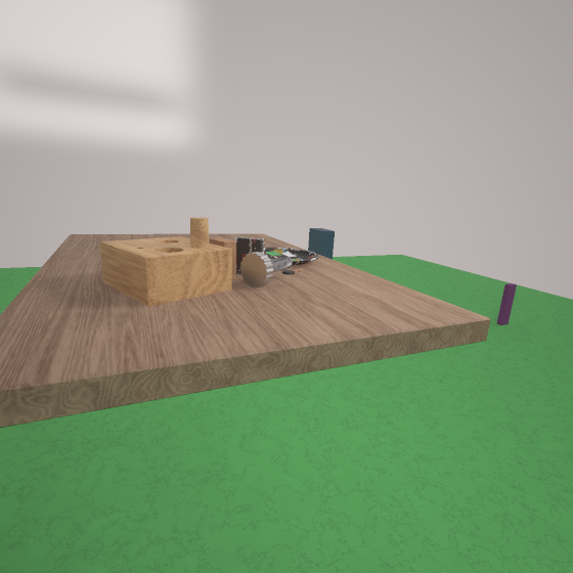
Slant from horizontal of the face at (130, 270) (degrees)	90 deg
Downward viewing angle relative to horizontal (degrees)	15 deg
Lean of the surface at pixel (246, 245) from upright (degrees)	1 deg
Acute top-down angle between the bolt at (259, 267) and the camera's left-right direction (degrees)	55 deg
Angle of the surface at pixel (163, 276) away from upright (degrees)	0 deg
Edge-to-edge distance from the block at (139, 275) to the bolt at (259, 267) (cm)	2.8 centimeters
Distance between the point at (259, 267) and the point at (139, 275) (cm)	15.3 centimeters
